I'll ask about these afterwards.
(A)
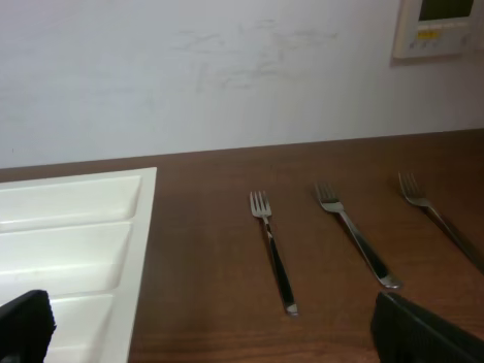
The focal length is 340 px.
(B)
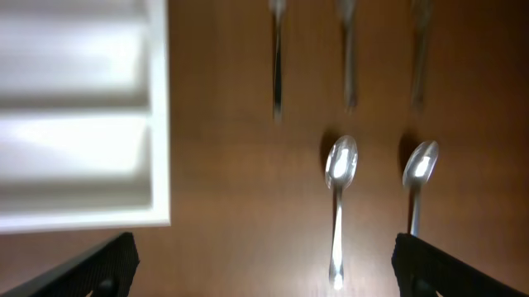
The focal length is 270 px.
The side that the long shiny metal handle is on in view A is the right.
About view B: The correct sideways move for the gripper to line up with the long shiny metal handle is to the right.
